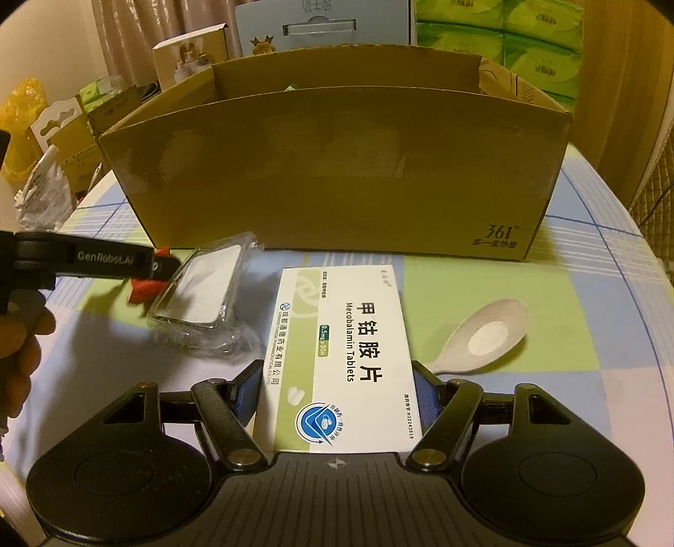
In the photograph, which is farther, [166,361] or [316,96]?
[166,361]

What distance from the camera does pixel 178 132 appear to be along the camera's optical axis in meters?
0.169

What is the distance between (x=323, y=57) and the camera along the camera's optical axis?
0.286 metres

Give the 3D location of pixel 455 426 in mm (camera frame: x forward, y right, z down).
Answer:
(67, 29, 33)

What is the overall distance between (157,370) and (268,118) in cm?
17.6

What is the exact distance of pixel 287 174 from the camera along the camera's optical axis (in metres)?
0.192

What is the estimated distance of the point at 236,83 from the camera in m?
0.313

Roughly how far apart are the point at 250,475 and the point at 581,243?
0.321 meters

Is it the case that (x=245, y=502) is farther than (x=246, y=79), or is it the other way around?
(x=246, y=79)

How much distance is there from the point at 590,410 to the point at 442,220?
0.540ft

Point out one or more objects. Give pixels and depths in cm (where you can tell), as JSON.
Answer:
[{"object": "pale spoon", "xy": [485, 336], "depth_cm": 17.3}, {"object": "red packet", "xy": [143, 290], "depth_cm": 20.9}, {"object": "white-and-green medicine box", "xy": [341, 357]}, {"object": "cardboard box", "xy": [337, 168], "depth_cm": 18.4}]

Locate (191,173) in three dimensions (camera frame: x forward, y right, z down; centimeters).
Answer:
(19.5, -10.2, -8.2)

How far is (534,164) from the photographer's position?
0.151 metres

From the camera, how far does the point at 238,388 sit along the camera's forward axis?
9.4cm

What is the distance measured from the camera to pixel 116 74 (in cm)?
115.0

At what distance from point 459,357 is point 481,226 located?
0.094m

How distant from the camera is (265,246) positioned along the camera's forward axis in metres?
0.245

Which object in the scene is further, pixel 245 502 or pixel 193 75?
pixel 193 75
